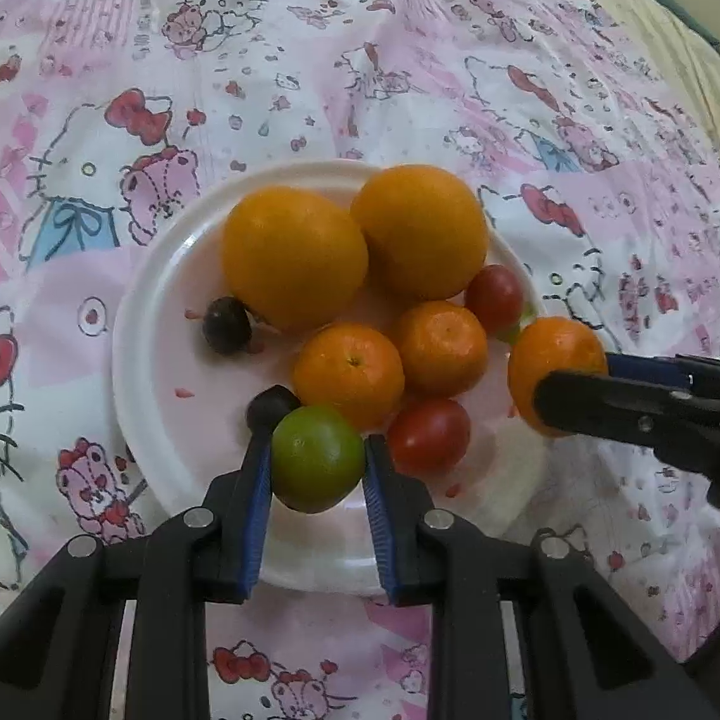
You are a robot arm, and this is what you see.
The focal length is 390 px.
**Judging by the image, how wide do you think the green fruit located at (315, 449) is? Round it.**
Looks like 1 in.

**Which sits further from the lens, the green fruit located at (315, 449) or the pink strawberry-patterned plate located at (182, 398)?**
The pink strawberry-patterned plate is farther.

